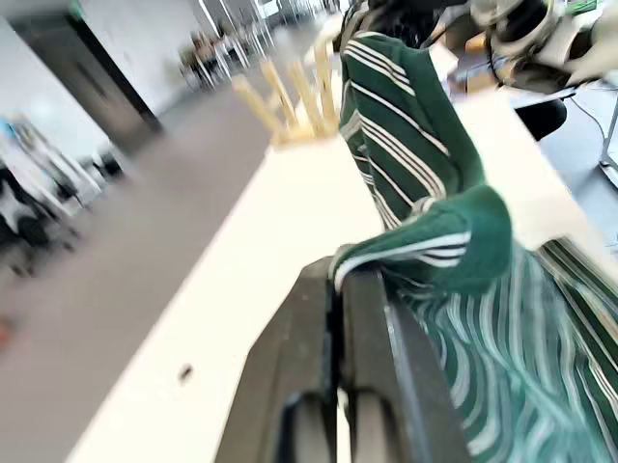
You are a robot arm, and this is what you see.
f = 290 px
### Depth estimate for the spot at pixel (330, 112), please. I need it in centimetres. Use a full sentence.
From the viewpoint of this photo, the spot at pixel (330, 112) is 86.2 centimetres away.

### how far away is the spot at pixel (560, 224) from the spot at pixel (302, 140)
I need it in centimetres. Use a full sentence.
Taking depth into account, the spot at pixel (302, 140) and the spot at pixel (560, 224) are 71.3 centimetres apart.

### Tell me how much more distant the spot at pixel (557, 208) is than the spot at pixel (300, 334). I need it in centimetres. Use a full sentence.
The front-to-back separation from the spot at pixel (300, 334) back to the spot at pixel (557, 208) is 37.7 centimetres.

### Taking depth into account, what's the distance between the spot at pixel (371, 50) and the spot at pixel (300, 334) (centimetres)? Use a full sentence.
In the real scene, the spot at pixel (371, 50) and the spot at pixel (300, 334) are separated by 16.0 centimetres, point to point.

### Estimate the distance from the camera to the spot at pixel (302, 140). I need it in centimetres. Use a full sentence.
The range from the camera to the spot at pixel (302, 140) is 92.5 centimetres.

